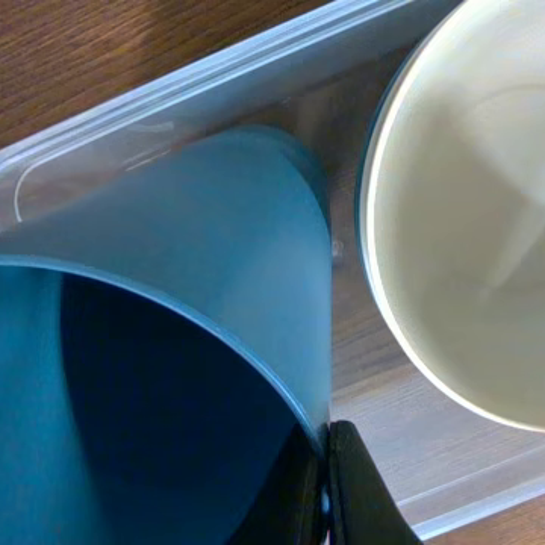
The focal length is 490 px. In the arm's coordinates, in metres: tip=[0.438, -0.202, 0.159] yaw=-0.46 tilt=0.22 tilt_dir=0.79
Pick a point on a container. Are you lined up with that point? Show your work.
Container: at (302, 77)
Spot straight below the gripper: (303, 260)
Gap right in the picture ~ -0.002 m
Gap up in the picture ~ 0.089 m
Picture right, in the arm's axes = (cos(yaw), sin(yaw)) = (cos(-0.46), sin(-0.46)) = (0.896, -0.444)
Picture up, in the arm's axes = (-sin(yaw), cos(yaw)) = (0.444, 0.896)
Move = gap right * picture right + gap up * picture up = -0.002 * (0.896, -0.444) + 0.089 * (0.444, 0.896) = (0.038, 0.081) m
Target = tip + move = (0.438, -0.202) + (0.038, 0.081) = (0.476, -0.121) m
Length of the move = sqrt(0.038**2 + 0.081**2) = 0.089 m
Lined up (within 0.02 m)? 0.089 >= 0.02, so no
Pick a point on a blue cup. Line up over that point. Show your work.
Blue cup: at (87, 368)
Spot straight below the gripper: (303, 260)
Gap right in the picture ~ -0.065 m
Gap up in the picture ~ -0.006 m
Picture right, in the arm's axes = (cos(yaw), sin(yaw)) = (cos(-0.46), sin(-0.46)) = (0.896, -0.444)
Picture up, in the arm's axes = (-sin(yaw), cos(yaw)) = (0.444, 0.896)
Move = gap right * picture right + gap up * picture up = -0.065 * (0.896, -0.444) + (-0.006) * (0.444, 0.896) = (-0.061, 0.023) m
Target = tip + move = (0.438, -0.202) + (-0.061, 0.023) = (0.377, -0.179) m
Length of the move = sqrt((-0.061)**2 + 0.023**2) = 0.065 m
Already lined up (within 0.02 m)? 0.065 >= 0.02, so no
